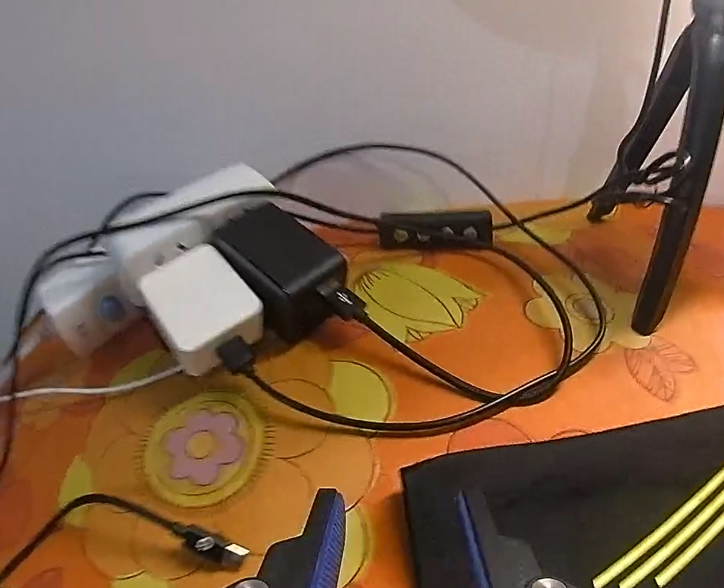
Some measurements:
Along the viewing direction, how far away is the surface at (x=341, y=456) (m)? Depth: 0.18 m.
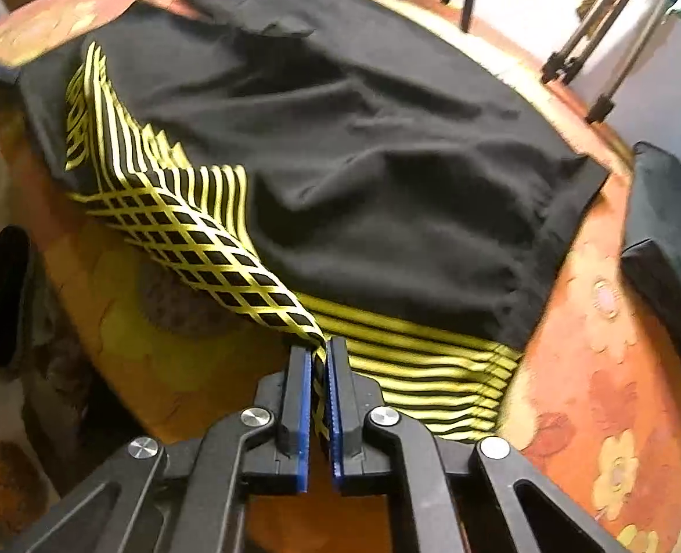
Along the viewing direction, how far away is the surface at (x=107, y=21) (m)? Depth: 0.25 m.
